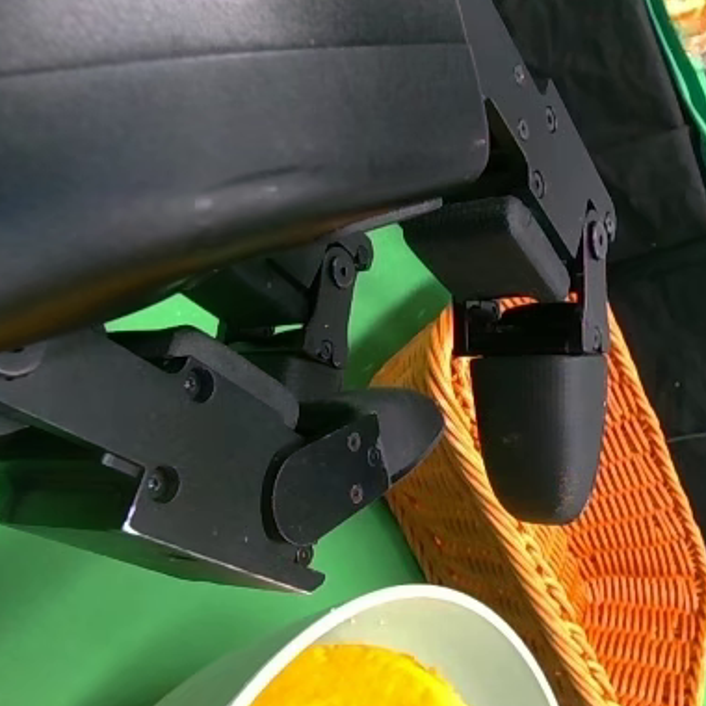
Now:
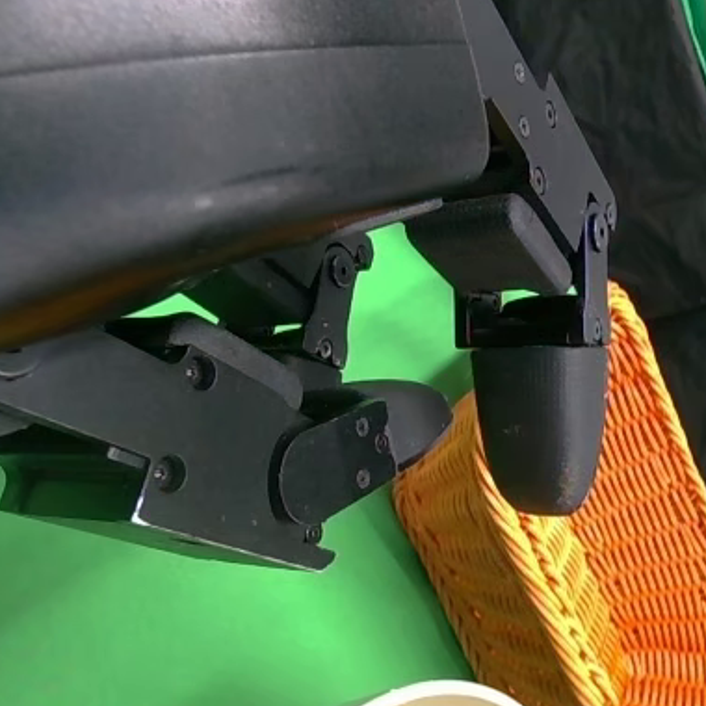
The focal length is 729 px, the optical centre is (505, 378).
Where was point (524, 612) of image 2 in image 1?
[483, 532]
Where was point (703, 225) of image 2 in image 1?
[652, 169]
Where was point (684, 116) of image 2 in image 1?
[632, 58]
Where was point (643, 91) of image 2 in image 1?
[591, 34]
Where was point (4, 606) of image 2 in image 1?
out of view
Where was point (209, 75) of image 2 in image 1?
on the gripper
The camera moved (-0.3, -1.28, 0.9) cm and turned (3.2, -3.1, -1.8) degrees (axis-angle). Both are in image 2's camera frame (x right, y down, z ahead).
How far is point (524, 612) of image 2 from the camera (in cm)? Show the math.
In image 1: (483, 532)
Lens distortion: small
Without the rotation = (483, 532) rotated by (-3.2, 3.1, 1.8) degrees = (517, 575)
Parallax in y = 575 - 612 = -37 px
Pixels from centre = 575 - 378 = 197 px
Depth = (focal length · move down - pixels from centre · move ahead) / parallax = (729 · (-1.28) - 197 · 0.9) / (-37) = (-933.12 - 177.3) / (-37) = -1110.42 / (-37) = 30.0 cm
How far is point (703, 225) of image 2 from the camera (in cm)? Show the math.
In image 1: (652, 169)
Lens distortion: small
Without the rotation = (652, 169) rotated by (-3.2, 3.1, 1.8) degrees = (697, 215)
Parallax in y = 215 - 225 = -10 px
Pixels from centre = 215 - 378 = -163 px
Depth = (focal length · move down - pixels from centre · move ahead) / parallax = (729 · (-1.28) - (-163) · 0.9) / (-10) = (-933.12 - (-146.7)) / (-10) = -786.42 / (-10) = 78.6 cm
